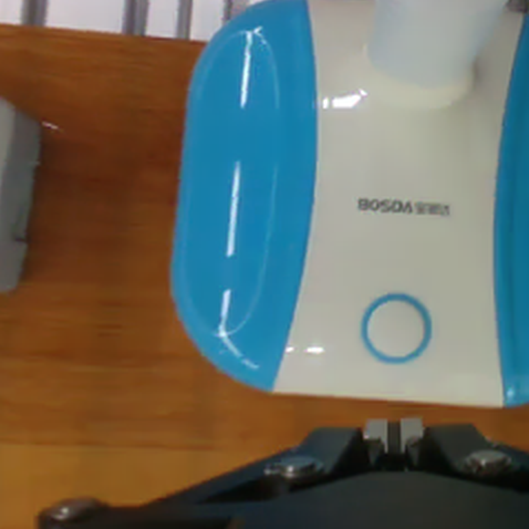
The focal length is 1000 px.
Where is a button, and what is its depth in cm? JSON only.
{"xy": [397, 317], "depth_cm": 37.1}
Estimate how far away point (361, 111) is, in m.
0.375
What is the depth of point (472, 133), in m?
0.378
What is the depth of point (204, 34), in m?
0.412
